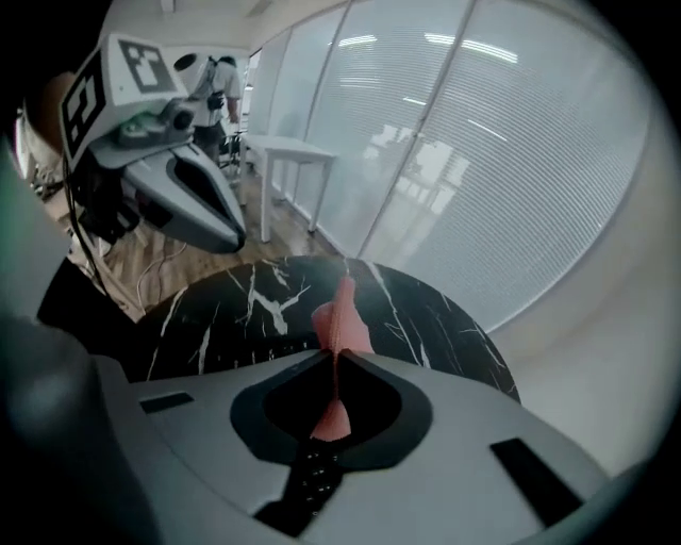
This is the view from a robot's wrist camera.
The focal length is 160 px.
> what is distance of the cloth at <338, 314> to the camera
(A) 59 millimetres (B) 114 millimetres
B
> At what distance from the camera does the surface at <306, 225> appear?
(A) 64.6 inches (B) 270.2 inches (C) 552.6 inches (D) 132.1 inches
A
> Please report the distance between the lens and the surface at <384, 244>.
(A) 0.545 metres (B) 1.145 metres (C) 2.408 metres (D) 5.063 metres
B
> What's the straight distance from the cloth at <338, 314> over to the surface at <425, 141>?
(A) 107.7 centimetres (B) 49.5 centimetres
A
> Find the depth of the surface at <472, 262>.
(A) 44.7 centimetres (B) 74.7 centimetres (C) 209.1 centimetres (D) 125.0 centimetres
B
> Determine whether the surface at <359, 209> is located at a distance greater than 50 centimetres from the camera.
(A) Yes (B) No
A
